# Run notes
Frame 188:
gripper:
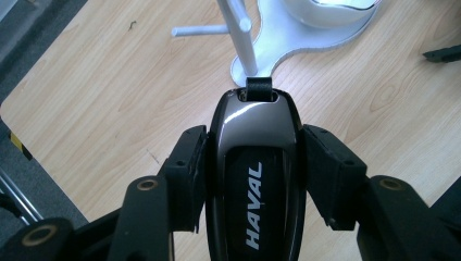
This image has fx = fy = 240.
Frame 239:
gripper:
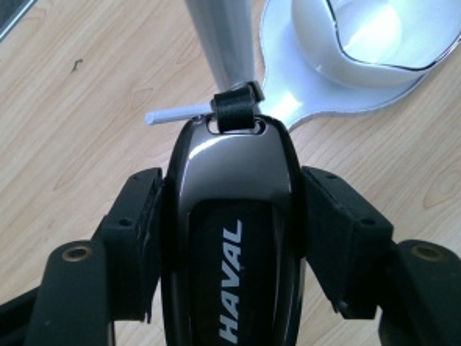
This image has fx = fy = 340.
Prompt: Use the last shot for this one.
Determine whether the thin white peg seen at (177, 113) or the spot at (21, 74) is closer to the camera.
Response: thin white peg seen at (177, 113)

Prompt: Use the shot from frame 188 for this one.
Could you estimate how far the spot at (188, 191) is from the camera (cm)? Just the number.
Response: 7.3

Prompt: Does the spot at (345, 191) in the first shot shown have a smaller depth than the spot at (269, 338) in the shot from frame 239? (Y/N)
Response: Y.

